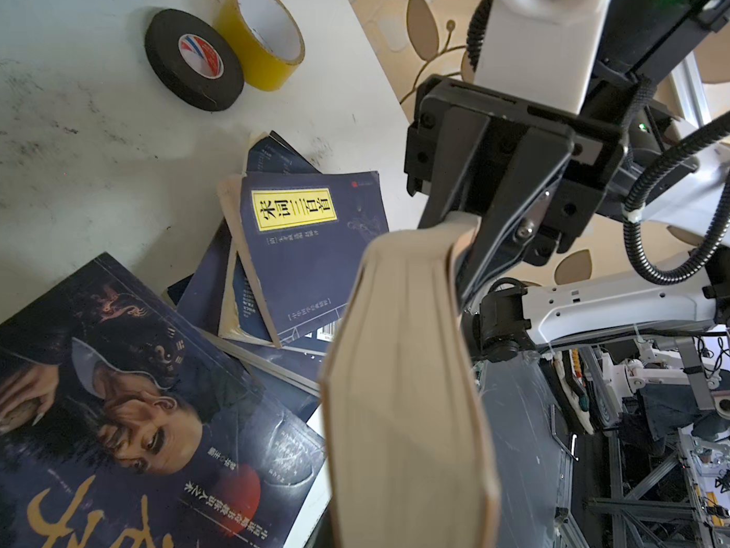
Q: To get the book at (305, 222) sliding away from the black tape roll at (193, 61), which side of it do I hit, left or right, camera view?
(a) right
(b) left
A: b
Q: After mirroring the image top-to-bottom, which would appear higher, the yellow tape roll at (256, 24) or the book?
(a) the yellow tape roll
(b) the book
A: b
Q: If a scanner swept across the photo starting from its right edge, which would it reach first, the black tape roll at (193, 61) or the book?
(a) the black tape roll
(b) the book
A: b
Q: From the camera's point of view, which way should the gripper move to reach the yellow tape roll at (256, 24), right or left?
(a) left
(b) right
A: a
